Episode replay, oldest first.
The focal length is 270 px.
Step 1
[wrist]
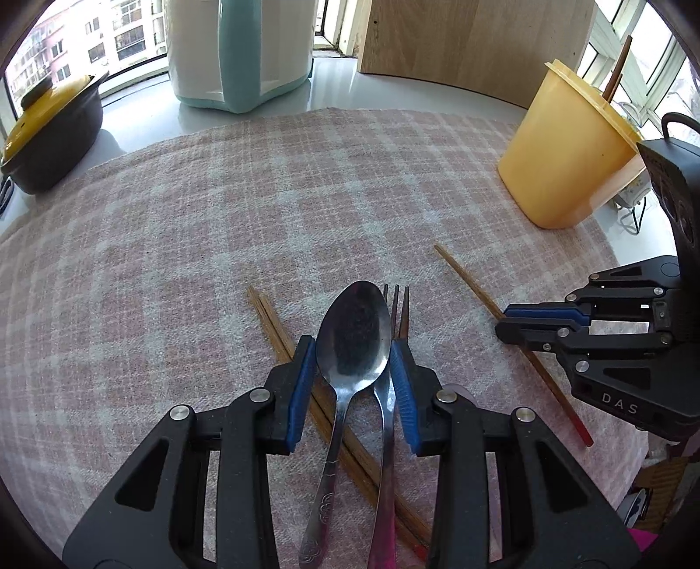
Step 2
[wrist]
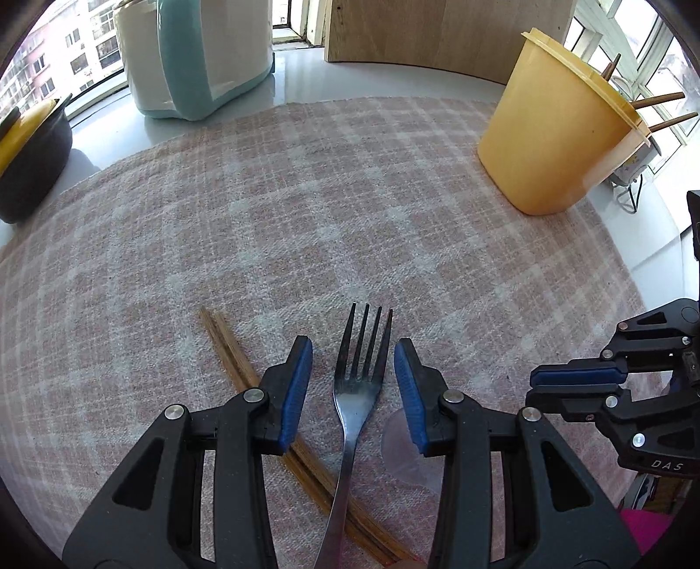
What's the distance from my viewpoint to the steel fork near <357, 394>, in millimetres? About 123 millimetres
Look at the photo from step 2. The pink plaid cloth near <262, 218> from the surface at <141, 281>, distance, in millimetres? About 88 millimetres
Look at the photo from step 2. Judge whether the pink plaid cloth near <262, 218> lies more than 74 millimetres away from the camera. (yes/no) Yes
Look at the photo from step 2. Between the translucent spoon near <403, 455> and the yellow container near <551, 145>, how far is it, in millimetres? About 220 millimetres
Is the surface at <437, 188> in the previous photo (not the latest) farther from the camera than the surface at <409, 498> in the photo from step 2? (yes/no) Yes
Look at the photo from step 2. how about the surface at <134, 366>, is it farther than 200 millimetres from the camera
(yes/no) No
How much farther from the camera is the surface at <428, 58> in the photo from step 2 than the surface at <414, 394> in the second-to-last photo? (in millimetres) 229 millimetres
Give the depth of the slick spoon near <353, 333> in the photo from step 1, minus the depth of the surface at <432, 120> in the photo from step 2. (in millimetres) -110 millimetres
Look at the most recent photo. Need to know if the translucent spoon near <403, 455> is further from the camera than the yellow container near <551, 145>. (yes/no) No
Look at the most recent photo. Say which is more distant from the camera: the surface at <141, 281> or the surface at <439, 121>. The surface at <439, 121>
